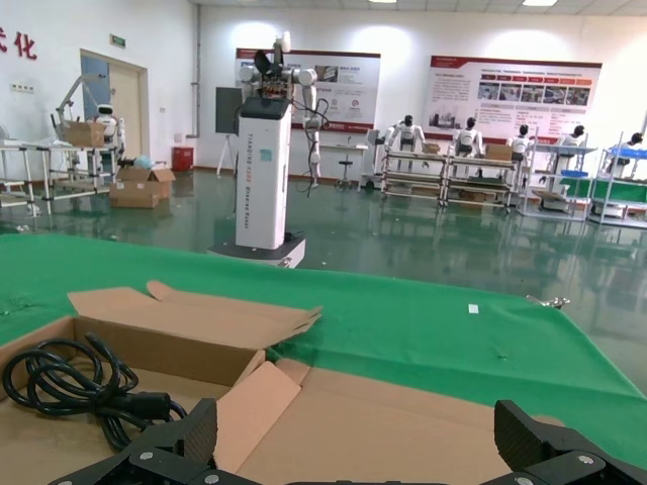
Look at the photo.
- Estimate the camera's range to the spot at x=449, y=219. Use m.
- 5.070 meters, roughly.
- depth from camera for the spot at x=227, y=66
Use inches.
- It's 266.7 inches away.
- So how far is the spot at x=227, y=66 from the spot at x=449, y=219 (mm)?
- roughly 4598 millimeters
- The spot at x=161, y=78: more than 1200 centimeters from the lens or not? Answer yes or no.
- No.
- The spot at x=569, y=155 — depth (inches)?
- Close to 216.6 inches.
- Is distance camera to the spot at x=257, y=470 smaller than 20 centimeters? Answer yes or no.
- No.
